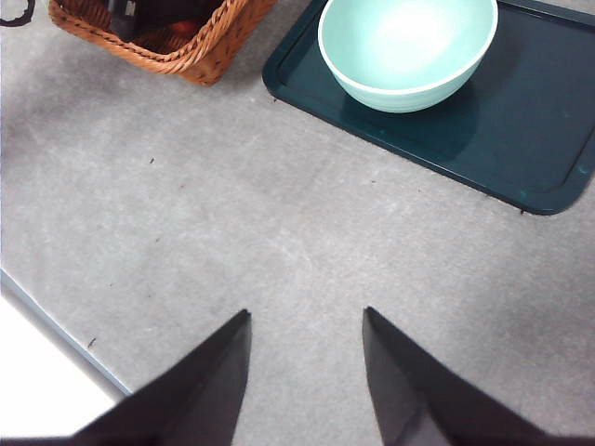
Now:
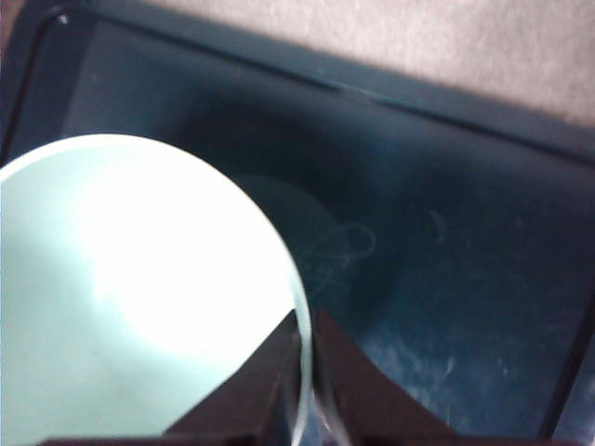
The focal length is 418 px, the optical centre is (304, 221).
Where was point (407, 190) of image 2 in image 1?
[525, 42]
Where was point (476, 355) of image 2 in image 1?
[552, 109]
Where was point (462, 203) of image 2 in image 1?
[552, 48]
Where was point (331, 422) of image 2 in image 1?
on the gripper
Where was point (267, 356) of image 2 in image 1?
on the gripper
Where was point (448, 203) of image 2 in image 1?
[545, 48]
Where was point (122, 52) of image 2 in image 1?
out of view
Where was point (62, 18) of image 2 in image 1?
out of view
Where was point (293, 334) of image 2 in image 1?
on the gripper
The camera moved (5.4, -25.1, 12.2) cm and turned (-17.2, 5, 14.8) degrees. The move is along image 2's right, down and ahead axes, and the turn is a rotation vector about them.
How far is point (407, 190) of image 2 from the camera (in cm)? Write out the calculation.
Match in image 1: (525, 42)
Lens distortion: small
Corrected for the turn = (525, 42) rotated by (17.2, -5, -14.8) degrees = (444, -182)
Parallax in y = -182 - 190 = -372 px
Pixels from centre = -182 - 221 = -403 px
Depth = (focal length * move down - pixels from centre * move ahead) / parallax = (418 * (-25.1) - (-403) * 12.2) / (-372) = (-10491.8 - (-4916.6)) / (-372) = -5575.2 / (-372) = 15.0 cm
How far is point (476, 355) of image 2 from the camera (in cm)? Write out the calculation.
Match in image 1: (552, 109)
Lens distortion: small
Corrected for the turn = (552, 109) rotated by (17.2, -5, -14.8) degrees = (483, -98)
Parallax in y = -98 - 355 = -453 px
Pixels from centre = -98 - 221 = -319 px
Depth = (focal length * move down - pixels from centre * move ahead) / parallax = (418 * (-25.1) - (-319) * 12.2) / (-453) = (-10491.8 - (-3891.8)) / (-453) = -6600 / (-453) = 14.6 cm
